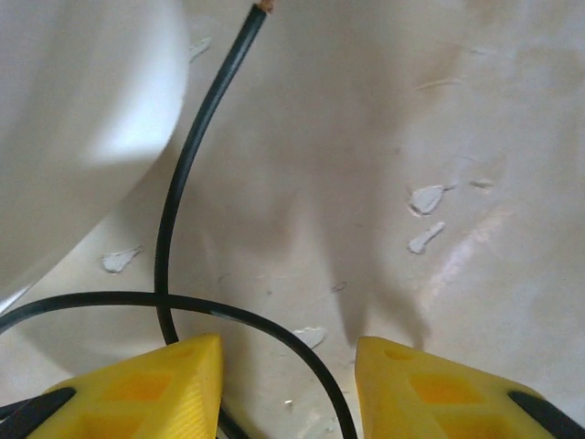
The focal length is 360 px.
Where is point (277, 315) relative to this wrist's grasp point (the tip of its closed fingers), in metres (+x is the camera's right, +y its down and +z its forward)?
(-0.003, -0.010, 0.001)

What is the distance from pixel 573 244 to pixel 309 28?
86 mm

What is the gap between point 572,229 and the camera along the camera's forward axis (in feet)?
0.297

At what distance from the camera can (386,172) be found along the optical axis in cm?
9.1

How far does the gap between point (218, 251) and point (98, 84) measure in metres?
0.051

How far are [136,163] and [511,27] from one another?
0.324ft

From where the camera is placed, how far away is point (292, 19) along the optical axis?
0.288ft

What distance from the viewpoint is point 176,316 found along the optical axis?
9.6 cm

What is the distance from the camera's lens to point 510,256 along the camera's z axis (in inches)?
3.61

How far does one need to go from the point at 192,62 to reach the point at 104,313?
6.9 centimetres

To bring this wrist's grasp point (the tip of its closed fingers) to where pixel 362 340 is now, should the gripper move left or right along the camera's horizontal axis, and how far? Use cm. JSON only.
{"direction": "right", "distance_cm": 1.8}

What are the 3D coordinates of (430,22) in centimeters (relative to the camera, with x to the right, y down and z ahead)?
(3.5, -4.9, 8.7)

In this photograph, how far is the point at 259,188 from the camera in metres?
0.092

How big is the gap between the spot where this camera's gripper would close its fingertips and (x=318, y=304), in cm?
1.5

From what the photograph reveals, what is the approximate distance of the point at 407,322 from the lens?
3.71 inches

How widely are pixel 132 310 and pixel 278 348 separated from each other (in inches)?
1.59

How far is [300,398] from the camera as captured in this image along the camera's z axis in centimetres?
9.7

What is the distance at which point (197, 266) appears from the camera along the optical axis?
94 millimetres

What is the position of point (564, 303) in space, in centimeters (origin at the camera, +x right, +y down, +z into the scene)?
(7.2, 2.1, 9.2)

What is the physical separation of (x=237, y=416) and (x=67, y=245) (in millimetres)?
65

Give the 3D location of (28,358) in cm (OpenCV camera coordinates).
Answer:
(-7.1, 3.7, 9.8)
